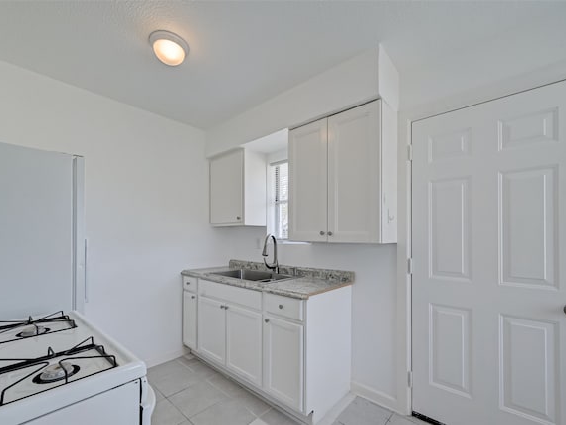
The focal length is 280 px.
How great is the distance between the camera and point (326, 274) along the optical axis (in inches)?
95.1

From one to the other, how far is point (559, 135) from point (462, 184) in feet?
1.61

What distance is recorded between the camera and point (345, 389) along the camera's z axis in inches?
84.3

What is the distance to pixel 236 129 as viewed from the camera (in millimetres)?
2793

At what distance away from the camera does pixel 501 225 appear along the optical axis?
1.65m

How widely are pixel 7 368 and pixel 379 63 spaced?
2.26 meters

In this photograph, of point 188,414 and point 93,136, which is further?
point 93,136

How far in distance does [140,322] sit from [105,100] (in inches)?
81.2

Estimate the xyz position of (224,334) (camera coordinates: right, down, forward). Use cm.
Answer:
(-51, 105, 236)

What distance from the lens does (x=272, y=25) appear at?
5.30 ft

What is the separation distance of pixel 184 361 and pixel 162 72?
8.62ft

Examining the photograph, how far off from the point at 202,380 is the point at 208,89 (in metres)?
2.49

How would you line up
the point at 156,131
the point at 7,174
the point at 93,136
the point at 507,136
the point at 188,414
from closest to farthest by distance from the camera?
the point at 7,174 → the point at 507,136 → the point at 188,414 → the point at 93,136 → the point at 156,131

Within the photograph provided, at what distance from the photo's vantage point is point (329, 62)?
1.93m

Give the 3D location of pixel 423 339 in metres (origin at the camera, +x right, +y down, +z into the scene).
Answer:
(0.95, 0.87, 1.91)

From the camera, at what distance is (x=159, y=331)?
2.72 metres

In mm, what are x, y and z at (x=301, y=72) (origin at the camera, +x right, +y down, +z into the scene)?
(138, -1036, 2048)

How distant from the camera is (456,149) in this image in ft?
5.97

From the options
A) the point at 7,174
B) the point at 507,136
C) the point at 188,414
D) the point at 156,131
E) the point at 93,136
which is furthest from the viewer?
the point at 156,131

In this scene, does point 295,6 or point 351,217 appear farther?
point 351,217

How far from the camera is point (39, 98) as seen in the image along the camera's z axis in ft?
6.83

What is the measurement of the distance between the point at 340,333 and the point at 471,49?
2.11 m
